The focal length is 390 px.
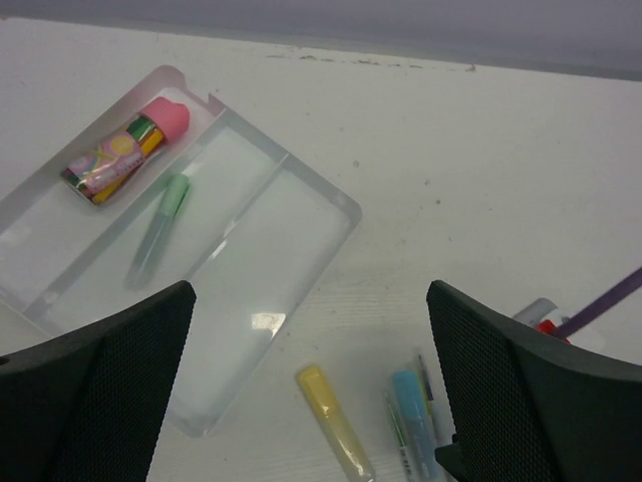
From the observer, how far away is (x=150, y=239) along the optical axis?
1.241 ft

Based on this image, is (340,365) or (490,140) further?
(490,140)

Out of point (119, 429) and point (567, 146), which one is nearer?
point (119, 429)

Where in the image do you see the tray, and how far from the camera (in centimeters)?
(336, 200), 42.8 centimeters

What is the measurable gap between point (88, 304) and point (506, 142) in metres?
0.52

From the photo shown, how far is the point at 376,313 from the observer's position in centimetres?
41.2

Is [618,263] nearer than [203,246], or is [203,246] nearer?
[203,246]

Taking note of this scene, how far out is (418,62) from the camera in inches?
20.47

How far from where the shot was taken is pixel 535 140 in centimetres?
52.7

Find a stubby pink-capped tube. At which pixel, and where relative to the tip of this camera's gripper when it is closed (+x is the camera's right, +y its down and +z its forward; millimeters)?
(125, 151), offset (-180, -111, 215)

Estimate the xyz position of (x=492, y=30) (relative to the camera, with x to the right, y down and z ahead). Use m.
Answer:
(0.224, -0.291, 0.527)

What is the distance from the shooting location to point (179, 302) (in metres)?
0.14

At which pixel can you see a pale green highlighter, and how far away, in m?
(161, 226), 0.380 m

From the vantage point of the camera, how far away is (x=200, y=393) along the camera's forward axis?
35.3 centimetres

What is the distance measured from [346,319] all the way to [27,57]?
0.43 m

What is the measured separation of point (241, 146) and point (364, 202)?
5.91 inches

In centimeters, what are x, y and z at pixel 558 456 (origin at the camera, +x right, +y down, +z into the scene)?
(4.2, 3.8, 7.0)

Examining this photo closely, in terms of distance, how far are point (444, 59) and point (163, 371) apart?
21.66 inches

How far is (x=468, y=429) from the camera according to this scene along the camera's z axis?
0.11 metres

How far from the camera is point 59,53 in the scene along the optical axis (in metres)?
0.41
